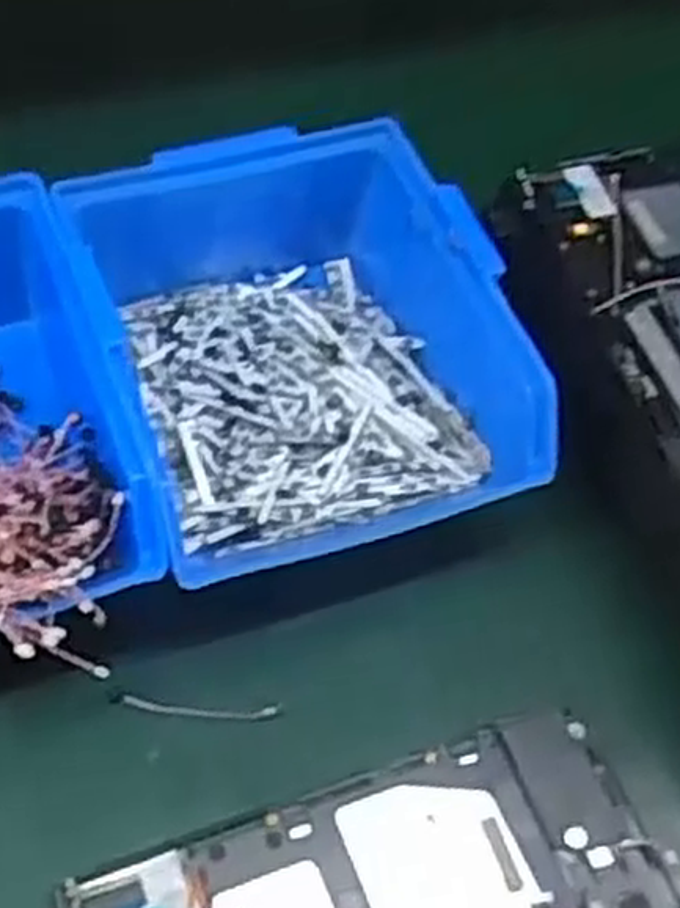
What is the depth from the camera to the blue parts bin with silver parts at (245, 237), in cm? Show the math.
Opposite edges: (254, 132), (386, 538)
True span across the view ≈ 13.6 cm
Apparent span = sqrt((386 - 254)^2 + (538 - 132)^2) = 427 px
Focal length ≈ 1200 px
Distance = focal length * true span / apparent span = 1200 * 13.6 / 427 = 38.2 cm
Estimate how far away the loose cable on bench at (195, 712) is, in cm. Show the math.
Opposite edges: (109, 700), (280, 714)
True span across the view ≈ 5.0 cm
Apparent span = sqrt((280 - 109)^2 + (714 - 700)^2) = 172 px
Distance = focal length * true span / apparent span = 1200 * 5.0 / 172 = 34.9 cm
